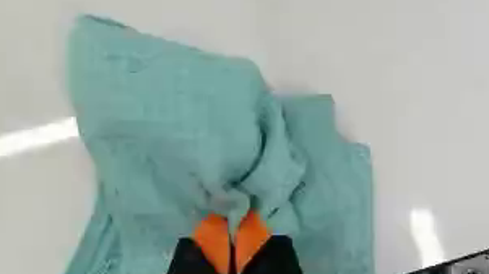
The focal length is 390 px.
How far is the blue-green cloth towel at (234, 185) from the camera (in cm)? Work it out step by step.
Physical span: about 14.7 cm
Opposite edges: (99, 187), (371, 183)
Apparent span = sqrt((371 - 99)^2 + (187 - 183)^2) = 272 px
Depth = focal length * physical span / apparent span = 390 * 14.7 / 272 = 21.1 cm
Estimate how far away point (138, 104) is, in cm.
21.3
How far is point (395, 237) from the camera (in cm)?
22.3
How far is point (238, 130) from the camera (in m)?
0.208
